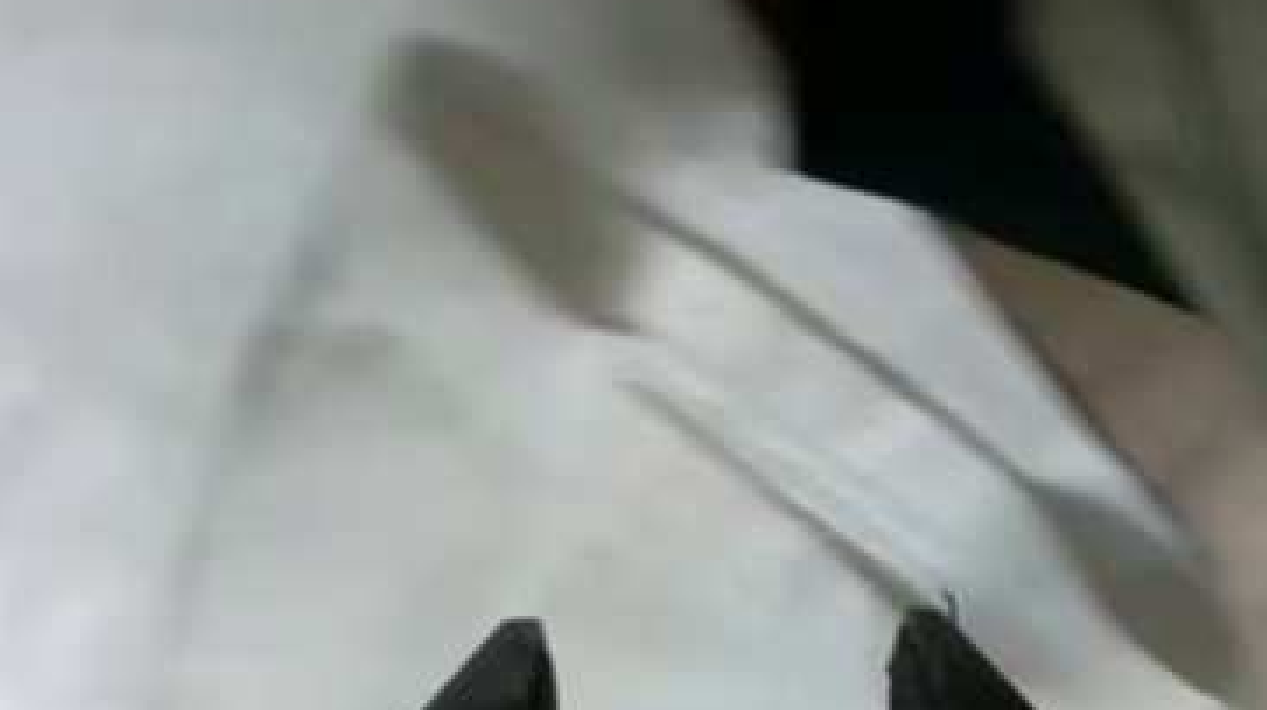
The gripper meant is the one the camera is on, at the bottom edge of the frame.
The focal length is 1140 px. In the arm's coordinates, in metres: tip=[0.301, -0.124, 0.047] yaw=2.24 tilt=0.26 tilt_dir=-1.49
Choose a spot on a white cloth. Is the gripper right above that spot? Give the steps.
White cloth: at (120, 428)
Spot straight below the gripper: (812, 431)
Offset right in the image: about -0.108 m
Offset up in the image: about -0.011 m
Image right, in the arm's axes = (cos(yaw), sin(yaw)) = (cos(2.24), sin(2.24)) = (-0.620, 0.784)
Image up, in the arm's axes = (-sin(yaw), cos(yaw)) = (-0.784, -0.620)
Move = offset right * image right + offset up * image up = -0.108 * (-0.620, 0.784) + (-0.011) * (-0.784, -0.620) = (0.076, -0.078) m
Target = tip + move = (0.301, -0.124) + (0.076, -0.078) = (0.377, -0.202) m
Distance to move = sqrt(0.076^2 + (-0.078)^2) = 0.109 m
Lined up (within 0.02 m)? 0.109 >= 0.02, so no
